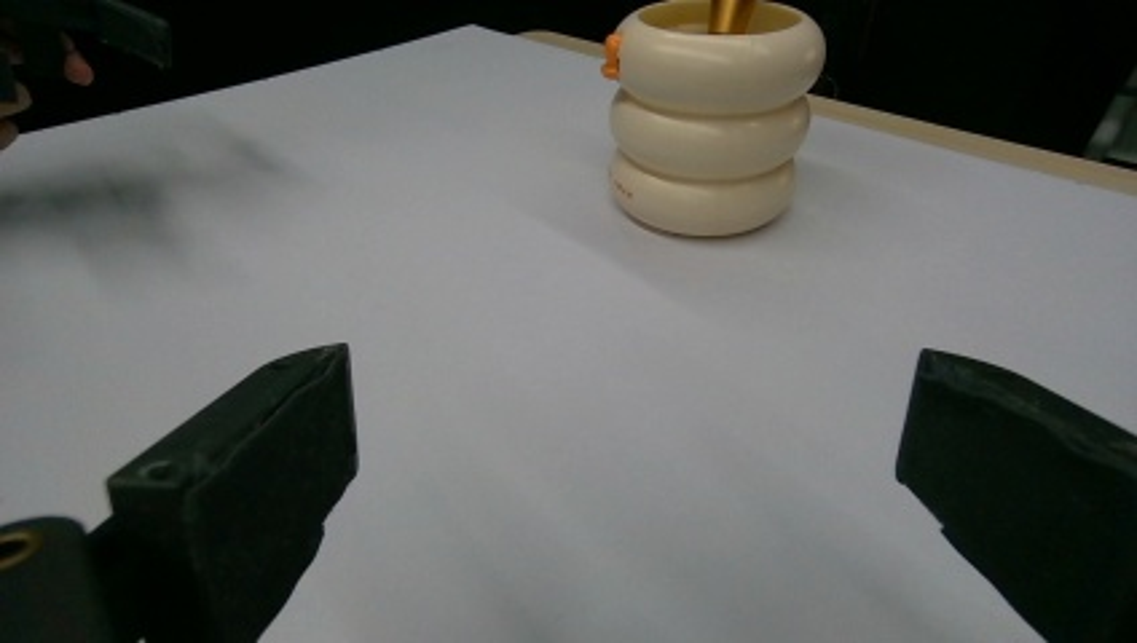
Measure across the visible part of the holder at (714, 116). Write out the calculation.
Actual span ≈ 9.6 cm
Edges: (610, 119), (808, 119)
Span in pixels = 808 − 610 = 198 px
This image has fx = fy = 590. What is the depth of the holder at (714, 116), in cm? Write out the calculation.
Distance = focal length × actual span ÷ span in pixels = 590 × 9.6 ÷ 198 = 28.6 cm
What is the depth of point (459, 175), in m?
0.38
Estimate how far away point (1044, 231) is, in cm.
29.9
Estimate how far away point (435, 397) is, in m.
0.23
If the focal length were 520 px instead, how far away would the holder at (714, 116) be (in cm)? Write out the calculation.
Distance = focal length × actual span ÷ span in pixels = 520 × 9.6 ÷ 198 = 25.2 cm
